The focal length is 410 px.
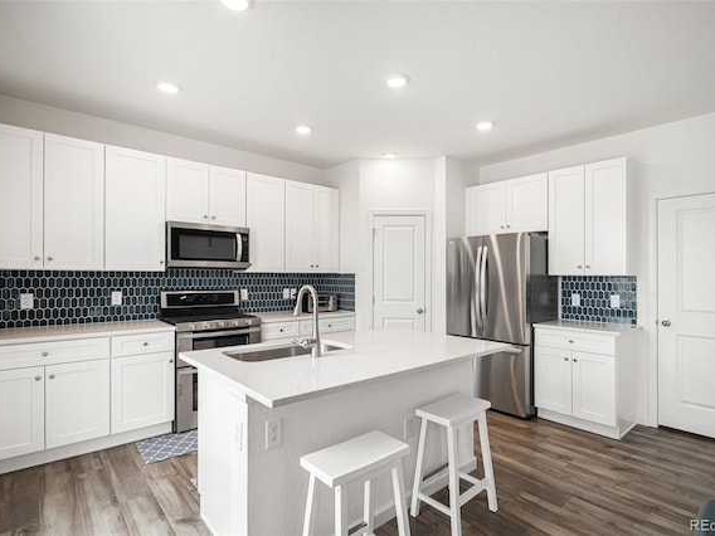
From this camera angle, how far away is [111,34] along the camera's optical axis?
7.44 feet

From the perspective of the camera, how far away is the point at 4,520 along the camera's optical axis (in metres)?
2.27

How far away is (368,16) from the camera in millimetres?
2079

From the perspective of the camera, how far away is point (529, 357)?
3873 millimetres

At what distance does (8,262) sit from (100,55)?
1600 mm

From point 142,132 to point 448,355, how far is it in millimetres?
3384

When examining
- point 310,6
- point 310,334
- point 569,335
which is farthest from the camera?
point 310,334

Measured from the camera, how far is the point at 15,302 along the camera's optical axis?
3.23 metres

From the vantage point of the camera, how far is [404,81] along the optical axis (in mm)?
2742

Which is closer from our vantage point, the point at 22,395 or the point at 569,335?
the point at 22,395

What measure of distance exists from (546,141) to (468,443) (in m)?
2.94

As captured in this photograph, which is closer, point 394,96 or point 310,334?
point 394,96

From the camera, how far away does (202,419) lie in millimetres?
2240

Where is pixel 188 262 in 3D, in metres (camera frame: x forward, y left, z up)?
(3.73, 1.53, 0.05)

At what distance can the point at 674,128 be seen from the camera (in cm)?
347

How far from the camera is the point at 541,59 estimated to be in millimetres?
2447

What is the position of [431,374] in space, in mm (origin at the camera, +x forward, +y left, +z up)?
(2515, -460, -661)

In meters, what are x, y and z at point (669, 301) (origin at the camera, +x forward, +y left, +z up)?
(3.51, -2.75, -0.29)

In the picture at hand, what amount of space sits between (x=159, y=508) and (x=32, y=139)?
8.83ft

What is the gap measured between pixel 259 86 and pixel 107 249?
182 centimetres

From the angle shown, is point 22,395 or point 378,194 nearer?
point 22,395

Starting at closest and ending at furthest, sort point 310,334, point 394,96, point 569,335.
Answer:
point 394,96, point 569,335, point 310,334

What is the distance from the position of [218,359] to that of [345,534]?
1.04m
